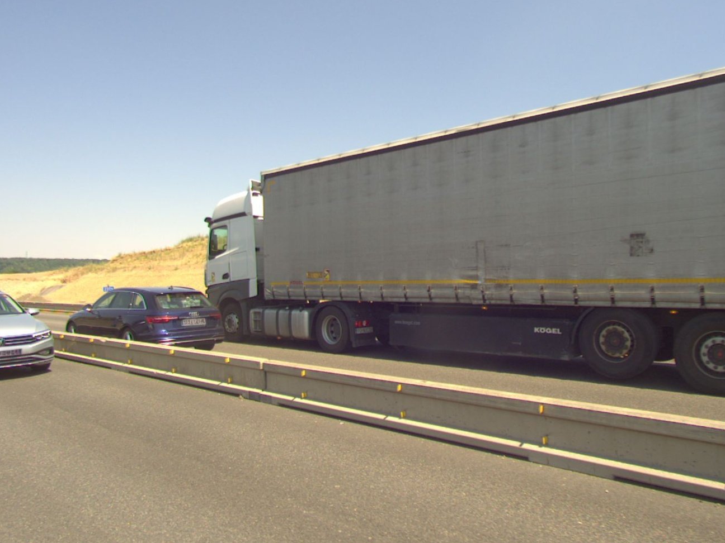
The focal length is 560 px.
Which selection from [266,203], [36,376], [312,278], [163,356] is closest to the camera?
[163,356]

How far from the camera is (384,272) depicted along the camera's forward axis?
10501 millimetres

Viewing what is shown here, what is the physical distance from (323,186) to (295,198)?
0.90 meters

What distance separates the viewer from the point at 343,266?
11.3m

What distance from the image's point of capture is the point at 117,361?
31.9ft

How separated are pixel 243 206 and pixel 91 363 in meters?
5.01

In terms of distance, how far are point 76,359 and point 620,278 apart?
32.1 ft

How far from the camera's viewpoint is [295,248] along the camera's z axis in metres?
12.2

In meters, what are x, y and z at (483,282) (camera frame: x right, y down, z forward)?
(1.96, 0.18, 8.99)

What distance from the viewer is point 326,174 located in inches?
455

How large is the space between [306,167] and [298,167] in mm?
286

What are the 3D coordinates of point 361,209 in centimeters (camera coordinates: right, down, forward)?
(-1, -117, 1083)

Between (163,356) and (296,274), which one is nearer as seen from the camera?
(163,356)

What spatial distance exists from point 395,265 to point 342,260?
53.2 inches

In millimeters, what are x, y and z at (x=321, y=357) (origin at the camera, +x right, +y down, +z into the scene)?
(-811, 1688, 11260)

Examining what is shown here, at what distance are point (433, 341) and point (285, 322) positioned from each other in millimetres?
3329

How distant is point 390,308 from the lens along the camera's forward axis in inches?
421

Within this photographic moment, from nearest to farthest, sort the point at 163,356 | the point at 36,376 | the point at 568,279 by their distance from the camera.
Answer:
the point at 568,279 < the point at 163,356 < the point at 36,376

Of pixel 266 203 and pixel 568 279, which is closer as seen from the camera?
pixel 568 279

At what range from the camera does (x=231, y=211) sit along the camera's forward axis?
14.1 meters

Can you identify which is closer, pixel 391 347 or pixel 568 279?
pixel 568 279

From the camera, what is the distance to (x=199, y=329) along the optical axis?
10.2 meters

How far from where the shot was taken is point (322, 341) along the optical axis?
38.6 ft
